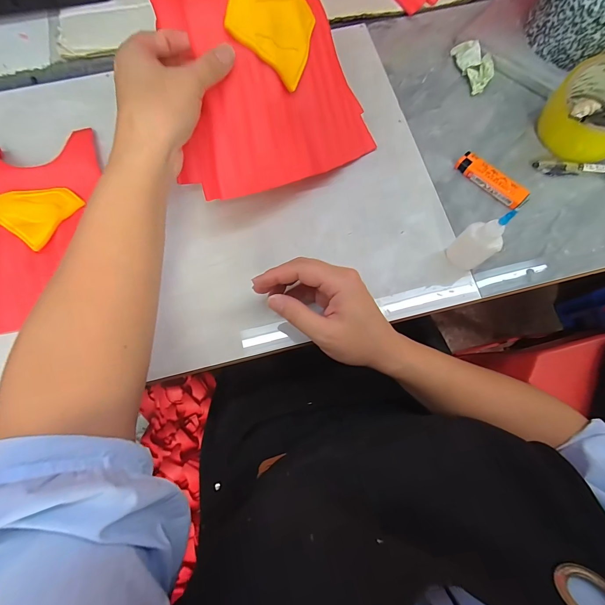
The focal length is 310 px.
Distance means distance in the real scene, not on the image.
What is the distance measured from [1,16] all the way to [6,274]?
39.6 cm

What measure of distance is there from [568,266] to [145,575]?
0.426 metres

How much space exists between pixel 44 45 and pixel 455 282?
60.7cm

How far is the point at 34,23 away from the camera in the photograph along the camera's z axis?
425mm

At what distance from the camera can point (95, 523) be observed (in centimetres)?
15.1

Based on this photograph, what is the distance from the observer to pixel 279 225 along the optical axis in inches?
13.26

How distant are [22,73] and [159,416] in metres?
0.730

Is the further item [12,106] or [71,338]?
[12,106]

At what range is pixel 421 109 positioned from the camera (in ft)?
1.241

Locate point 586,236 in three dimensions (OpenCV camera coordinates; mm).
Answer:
(303, -70, 332)

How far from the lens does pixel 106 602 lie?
13.7 cm

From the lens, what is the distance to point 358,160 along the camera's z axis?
35.5 cm

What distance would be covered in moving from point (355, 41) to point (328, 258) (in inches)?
12.57

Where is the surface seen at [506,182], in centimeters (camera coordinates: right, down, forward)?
(21.8, -12.8, 33.1)

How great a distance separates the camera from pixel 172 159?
22.9 centimetres

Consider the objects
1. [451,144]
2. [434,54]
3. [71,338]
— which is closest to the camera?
[71,338]

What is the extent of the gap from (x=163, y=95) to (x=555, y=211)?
39.2 centimetres

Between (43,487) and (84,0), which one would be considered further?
(84,0)

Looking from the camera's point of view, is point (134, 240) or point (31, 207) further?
point (31, 207)

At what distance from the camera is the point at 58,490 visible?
14.9 cm

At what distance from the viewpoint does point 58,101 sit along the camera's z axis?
0.399 m

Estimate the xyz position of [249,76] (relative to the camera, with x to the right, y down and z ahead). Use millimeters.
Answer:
(-46, -195, 268)

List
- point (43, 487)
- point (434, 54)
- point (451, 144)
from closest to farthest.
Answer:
point (43, 487) < point (451, 144) < point (434, 54)
